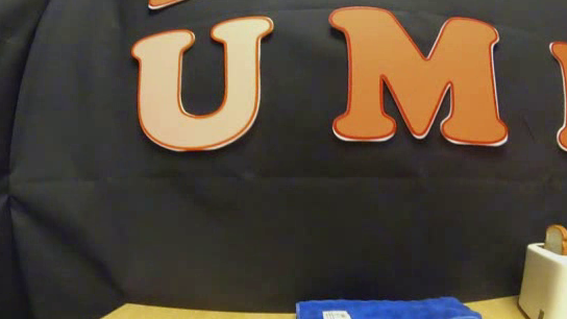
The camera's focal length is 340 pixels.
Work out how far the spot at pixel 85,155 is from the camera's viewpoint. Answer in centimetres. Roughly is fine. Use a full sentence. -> The distance from the camera to the spot at pixel 85,155 comes out to 68 cm.
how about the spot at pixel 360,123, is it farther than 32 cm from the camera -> yes
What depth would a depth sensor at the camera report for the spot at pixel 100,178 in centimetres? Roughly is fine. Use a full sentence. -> Looking through the camera, the spot at pixel 100,178 is about 68 cm away.
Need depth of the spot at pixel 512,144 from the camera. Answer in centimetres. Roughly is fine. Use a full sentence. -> In camera coordinates, the spot at pixel 512,144 has a depth of 59 cm.
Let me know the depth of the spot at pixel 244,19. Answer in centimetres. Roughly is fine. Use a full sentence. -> The distance from the camera to the spot at pixel 244,19 is 68 cm.
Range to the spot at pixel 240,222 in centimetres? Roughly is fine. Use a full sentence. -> The depth of the spot at pixel 240,222 is 68 cm.
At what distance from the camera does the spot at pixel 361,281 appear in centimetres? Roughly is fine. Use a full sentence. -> The spot at pixel 361,281 lies at roughly 64 cm from the camera.
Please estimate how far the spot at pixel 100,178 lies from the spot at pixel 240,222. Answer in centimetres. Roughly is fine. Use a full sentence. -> The straight-line distance between the spot at pixel 100,178 and the spot at pixel 240,222 is 34 cm.
